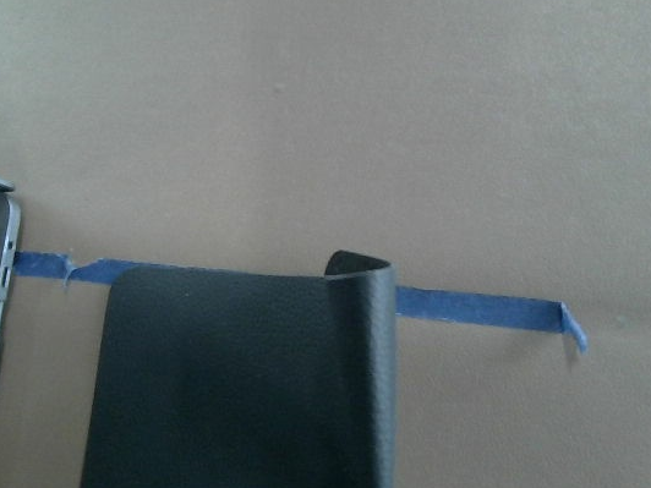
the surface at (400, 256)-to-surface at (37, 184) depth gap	41mm
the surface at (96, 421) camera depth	204mm
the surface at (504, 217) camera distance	187mm
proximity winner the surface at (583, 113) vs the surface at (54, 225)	The surface at (583, 113)
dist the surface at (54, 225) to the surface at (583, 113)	200mm
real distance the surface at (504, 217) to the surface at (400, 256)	36mm
